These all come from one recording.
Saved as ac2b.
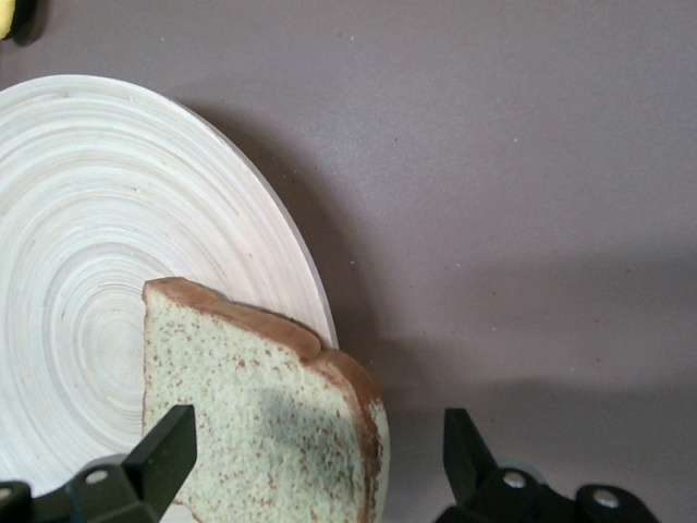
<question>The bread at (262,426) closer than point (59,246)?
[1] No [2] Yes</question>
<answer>2</answer>
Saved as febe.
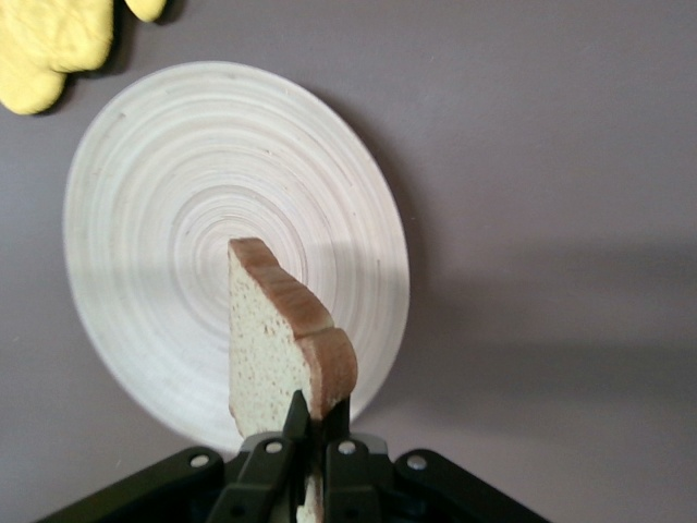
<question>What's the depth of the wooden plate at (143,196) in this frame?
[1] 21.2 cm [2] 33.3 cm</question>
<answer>2</answer>
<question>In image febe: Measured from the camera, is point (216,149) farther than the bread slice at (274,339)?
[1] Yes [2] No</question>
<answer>1</answer>
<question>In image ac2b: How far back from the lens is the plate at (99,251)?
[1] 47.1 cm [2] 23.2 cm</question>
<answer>2</answer>
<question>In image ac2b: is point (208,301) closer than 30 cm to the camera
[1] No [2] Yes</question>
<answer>2</answer>
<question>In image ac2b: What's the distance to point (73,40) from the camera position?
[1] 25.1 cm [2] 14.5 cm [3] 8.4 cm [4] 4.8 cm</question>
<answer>1</answer>
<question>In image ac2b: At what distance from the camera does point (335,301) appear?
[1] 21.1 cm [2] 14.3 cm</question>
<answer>1</answer>
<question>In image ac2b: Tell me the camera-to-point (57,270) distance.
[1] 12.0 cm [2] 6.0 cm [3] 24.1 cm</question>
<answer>3</answer>
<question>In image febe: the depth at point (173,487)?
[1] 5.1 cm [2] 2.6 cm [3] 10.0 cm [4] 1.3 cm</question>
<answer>3</answer>
